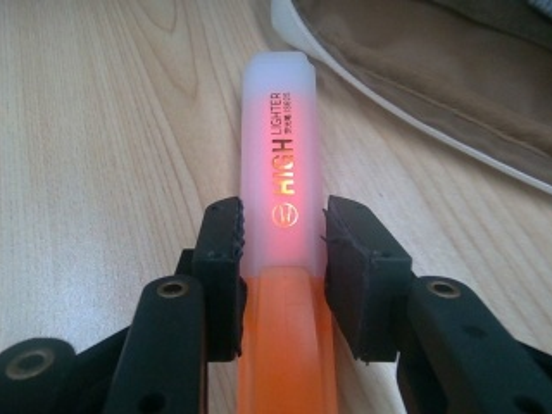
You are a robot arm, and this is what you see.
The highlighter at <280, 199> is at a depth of 9.5 cm.
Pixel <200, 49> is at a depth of 15.5 cm.
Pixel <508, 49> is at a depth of 13.6 cm.
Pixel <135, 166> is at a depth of 13.2 cm.
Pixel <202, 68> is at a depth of 15.0 cm.
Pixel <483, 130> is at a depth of 12.6 cm.
